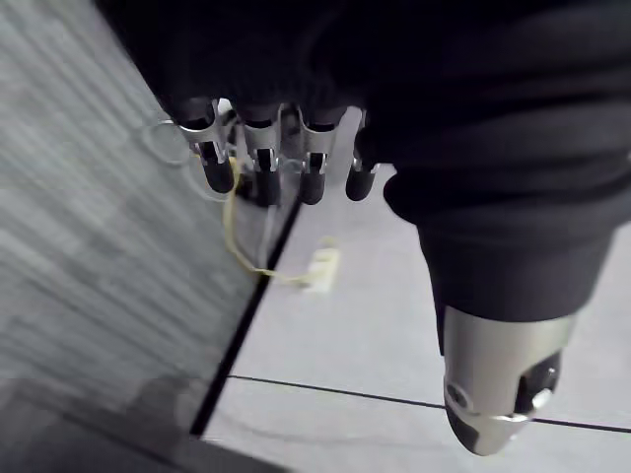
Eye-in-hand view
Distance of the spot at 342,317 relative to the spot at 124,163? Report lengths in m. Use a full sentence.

From the spot at 124,163 to the spot at 342,317 it is 0.590 meters.

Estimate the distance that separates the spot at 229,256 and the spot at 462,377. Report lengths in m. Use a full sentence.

The spot at 462,377 lies at a distance from the spot at 229,256 of about 0.738 meters.

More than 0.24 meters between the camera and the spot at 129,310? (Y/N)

Y

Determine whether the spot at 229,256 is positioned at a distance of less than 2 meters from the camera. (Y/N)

Y

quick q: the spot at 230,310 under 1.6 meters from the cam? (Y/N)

Y

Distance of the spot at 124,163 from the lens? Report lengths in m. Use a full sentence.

Seen from the camera, the spot at 124,163 lies at a depth of 0.602 meters.

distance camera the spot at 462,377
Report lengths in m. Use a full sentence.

As far as I can tell, the spot at 462,377 is 0.101 meters from the camera.

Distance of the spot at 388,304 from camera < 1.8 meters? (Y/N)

Y

